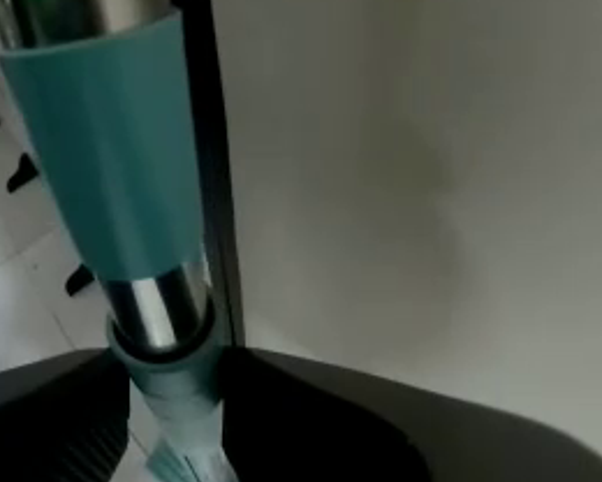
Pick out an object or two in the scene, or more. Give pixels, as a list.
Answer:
- teal plastic collar (116, 140)

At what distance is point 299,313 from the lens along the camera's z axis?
19.5 centimetres

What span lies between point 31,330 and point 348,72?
3.610 ft

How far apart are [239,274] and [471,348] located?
12.6 cm

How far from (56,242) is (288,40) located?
1189 mm

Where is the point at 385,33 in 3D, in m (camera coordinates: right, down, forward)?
(0.022, -0.046, 0.075)

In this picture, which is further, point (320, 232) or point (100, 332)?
point (100, 332)

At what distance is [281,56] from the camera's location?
0.093m

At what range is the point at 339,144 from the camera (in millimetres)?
106

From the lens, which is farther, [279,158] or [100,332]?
[100,332]

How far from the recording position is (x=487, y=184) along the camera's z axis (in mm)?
87

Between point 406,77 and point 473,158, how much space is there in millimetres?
25

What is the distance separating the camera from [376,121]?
9.4cm

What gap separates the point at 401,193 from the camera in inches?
4.17

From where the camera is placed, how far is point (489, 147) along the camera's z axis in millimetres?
80

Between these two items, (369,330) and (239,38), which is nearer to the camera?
(239,38)

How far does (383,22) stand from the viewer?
7.3cm

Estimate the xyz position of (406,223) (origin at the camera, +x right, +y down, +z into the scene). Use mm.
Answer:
(32, -5, 113)
